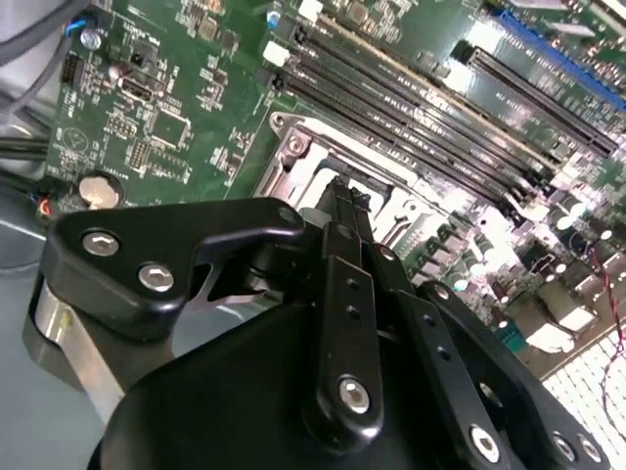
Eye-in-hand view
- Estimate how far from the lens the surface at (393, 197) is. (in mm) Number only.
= 202
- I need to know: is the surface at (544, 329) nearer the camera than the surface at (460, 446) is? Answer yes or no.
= no
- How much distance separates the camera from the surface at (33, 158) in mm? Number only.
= 207
